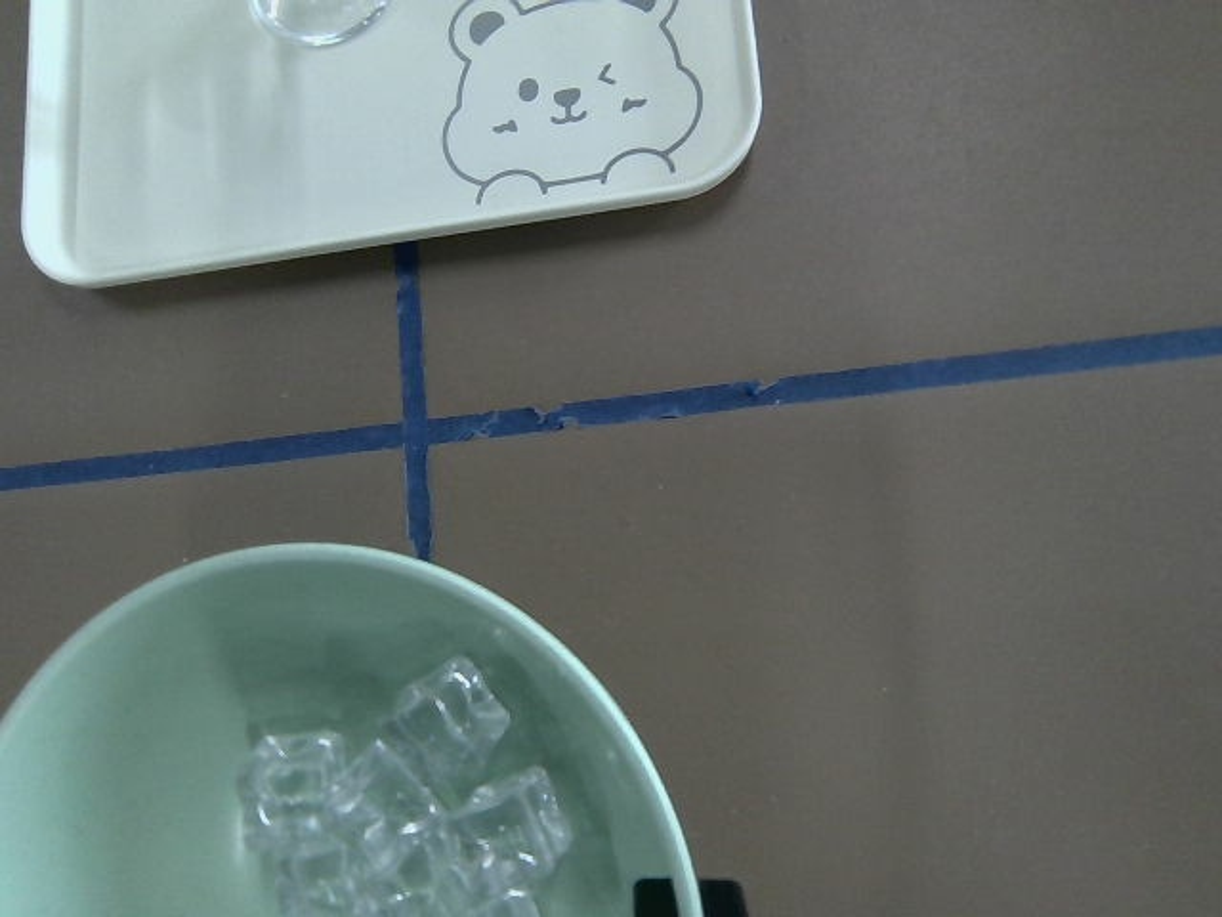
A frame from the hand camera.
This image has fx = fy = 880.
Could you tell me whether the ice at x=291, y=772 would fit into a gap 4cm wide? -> Yes
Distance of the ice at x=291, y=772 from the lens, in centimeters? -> 19.4cm
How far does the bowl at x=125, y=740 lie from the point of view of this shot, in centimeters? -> 18.3cm
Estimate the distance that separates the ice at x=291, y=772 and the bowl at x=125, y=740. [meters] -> 0.034m
